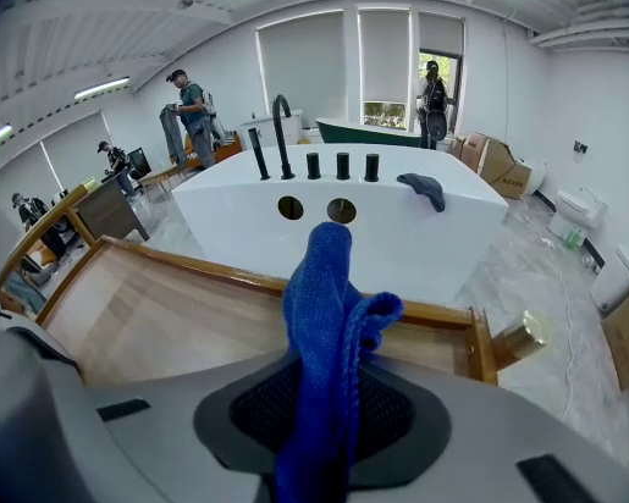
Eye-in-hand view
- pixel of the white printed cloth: not in the image
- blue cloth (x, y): 326,307
